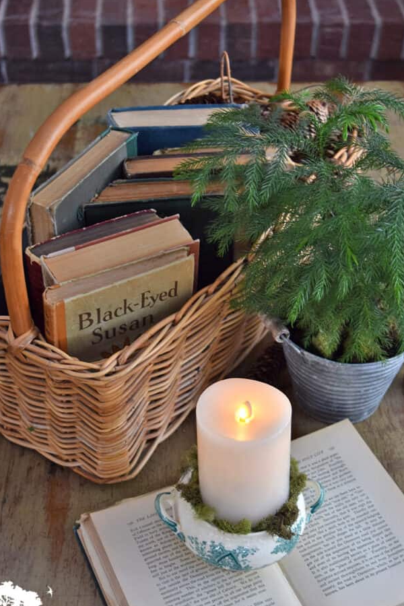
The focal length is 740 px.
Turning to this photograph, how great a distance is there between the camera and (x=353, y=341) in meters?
0.81

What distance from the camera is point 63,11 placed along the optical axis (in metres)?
2.06

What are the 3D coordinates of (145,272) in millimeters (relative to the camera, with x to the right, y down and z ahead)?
(-61, -33, 794)

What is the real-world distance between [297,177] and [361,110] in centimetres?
11

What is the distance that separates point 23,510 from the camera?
2.75 feet

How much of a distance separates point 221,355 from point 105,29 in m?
1.38

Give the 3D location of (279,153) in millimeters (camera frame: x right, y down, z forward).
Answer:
(86, -164, 818)

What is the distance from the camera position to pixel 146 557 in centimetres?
77

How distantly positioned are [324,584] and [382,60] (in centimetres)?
177

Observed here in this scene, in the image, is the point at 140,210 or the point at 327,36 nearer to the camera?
the point at 140,210

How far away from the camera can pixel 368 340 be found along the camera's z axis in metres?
0.77

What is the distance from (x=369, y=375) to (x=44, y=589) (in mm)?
421

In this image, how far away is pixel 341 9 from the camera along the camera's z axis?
2107mm

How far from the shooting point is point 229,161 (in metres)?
0.83

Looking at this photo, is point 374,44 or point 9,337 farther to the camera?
point 374,44

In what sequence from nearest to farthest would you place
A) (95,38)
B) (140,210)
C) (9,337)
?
1. (9,337)
2. (140,210)
3. (95,38)

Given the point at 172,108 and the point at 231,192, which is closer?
the point at 231,192

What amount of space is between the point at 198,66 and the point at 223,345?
140 cm

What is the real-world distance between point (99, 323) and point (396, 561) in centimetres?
40

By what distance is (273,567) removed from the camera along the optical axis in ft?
2.50

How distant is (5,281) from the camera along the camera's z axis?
718mm

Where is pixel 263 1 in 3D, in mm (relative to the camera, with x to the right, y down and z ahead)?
(172, -841, 2087)

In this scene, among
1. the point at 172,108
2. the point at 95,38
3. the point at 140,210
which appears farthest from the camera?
the point at 95,38
